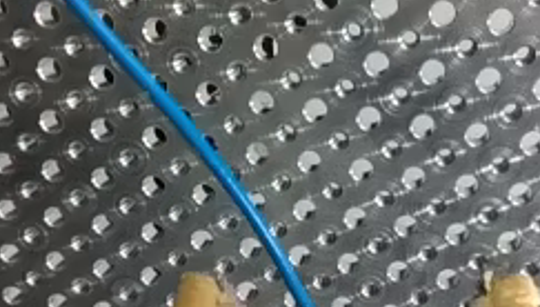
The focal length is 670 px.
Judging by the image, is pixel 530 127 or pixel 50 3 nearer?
pixel 530 127

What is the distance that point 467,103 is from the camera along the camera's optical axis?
0.233 m

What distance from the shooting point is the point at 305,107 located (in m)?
0.246

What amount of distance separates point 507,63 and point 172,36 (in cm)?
11.9

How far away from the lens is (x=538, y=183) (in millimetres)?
235

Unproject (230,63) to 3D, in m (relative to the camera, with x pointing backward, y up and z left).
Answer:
(-0.247, 0.032, 0.014)

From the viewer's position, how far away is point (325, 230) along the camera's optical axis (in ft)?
0.850

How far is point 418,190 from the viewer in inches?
9.65

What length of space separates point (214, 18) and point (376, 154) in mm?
75

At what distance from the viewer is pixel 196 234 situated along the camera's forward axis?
27.0 centimetres

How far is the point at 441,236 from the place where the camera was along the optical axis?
249 mm

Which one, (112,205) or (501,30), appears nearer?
(501,30)

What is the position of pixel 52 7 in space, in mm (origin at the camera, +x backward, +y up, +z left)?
(-257, 52, 77)

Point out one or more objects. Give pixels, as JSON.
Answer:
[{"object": "thin blue cable", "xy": [198, 150]}]

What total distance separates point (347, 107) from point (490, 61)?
52mm

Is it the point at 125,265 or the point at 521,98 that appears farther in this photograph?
the point at 125,265

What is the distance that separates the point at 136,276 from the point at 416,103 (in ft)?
0.442

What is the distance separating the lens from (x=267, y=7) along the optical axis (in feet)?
0.783
